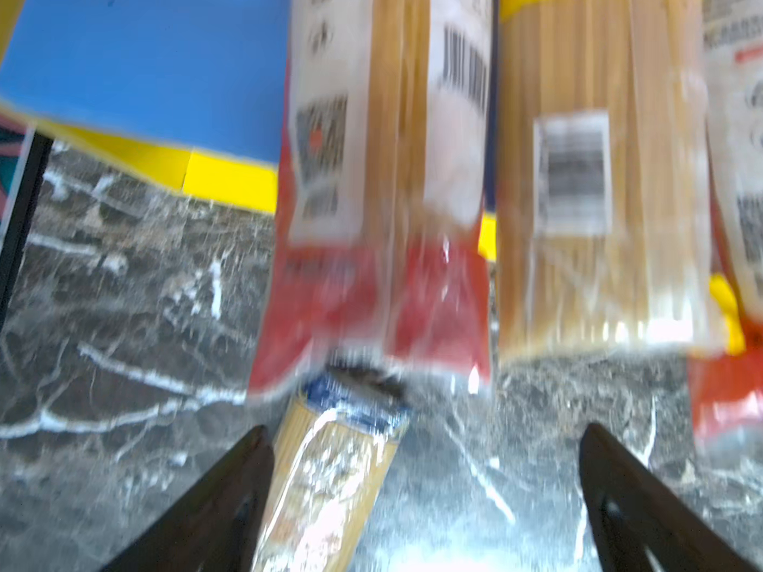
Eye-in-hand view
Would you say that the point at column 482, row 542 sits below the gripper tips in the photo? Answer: Yes.
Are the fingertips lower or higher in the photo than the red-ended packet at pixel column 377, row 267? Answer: Lower.
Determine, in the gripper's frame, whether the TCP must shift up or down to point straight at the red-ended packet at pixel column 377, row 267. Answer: Up.
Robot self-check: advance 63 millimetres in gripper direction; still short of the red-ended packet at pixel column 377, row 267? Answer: No.
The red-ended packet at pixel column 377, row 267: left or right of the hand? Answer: left
